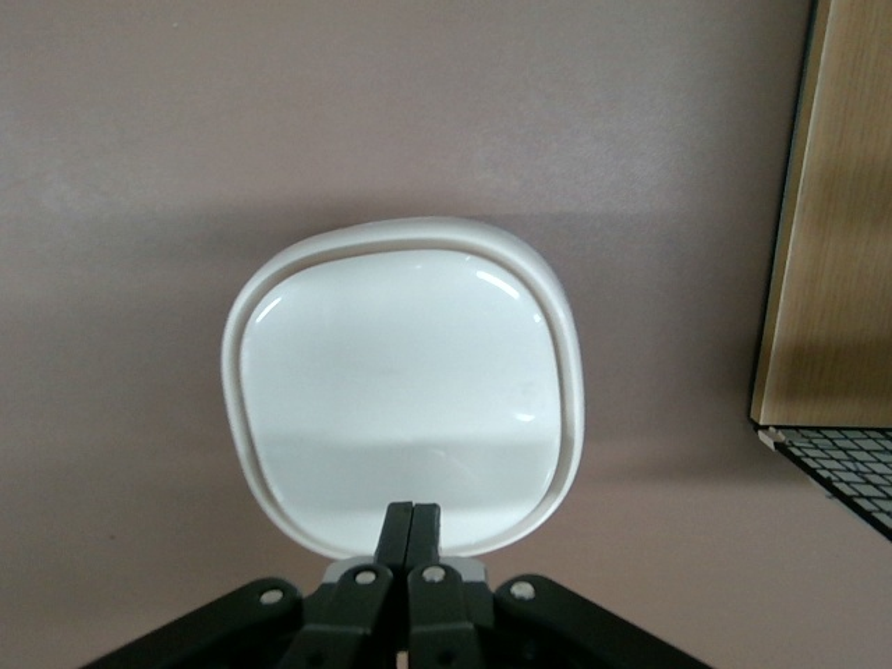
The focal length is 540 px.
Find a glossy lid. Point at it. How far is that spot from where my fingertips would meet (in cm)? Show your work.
Where the fingertips would meet: at (418, 520), depth: about 15.5 cm
Glossy lid: at (400, 354), depth: about 18.8 cm
Forward = object depth - fingertip depth = 18.8 - 15.5 = 3.3 cm
Right of the fingertips: about -0.8 cm
Down from the fingertips: about -4.7 cm
Straight-line distance = sqrt(forward^2 + right^2 + down^2) = sqrt(3.3^2 + (-0.8)^2 + (-4.7)^2) = 5.8 cm
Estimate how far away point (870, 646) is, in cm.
37.6
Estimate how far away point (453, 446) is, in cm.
19.6
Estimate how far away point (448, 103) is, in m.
0.294
